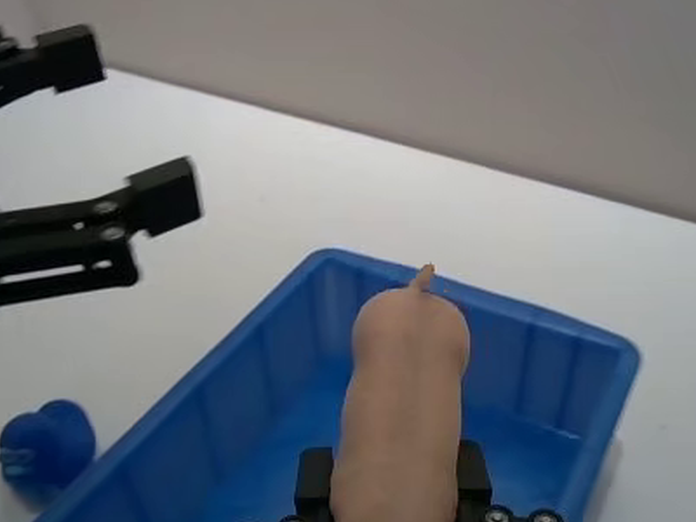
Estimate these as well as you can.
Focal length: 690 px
pixel <590, 56> distance from lens - 20.2 in
pixel <460, 517> depth - 5.8 in
closest to lens, pixel <470, 260> or pixel <232, 493> - pixel <232, 493>
estimated 3D distance, pixel <590, 56> to pixel <656, 199> - 4.9 in
distance camera to pixel <656, 199> - 21.2 in
dist pixel <470, 260> to pixel <246, 341> - 8.5 in
pixel <634, 254> depth estimate - 19.3 in
pixel <246, 341> camera distance - 12.9 in
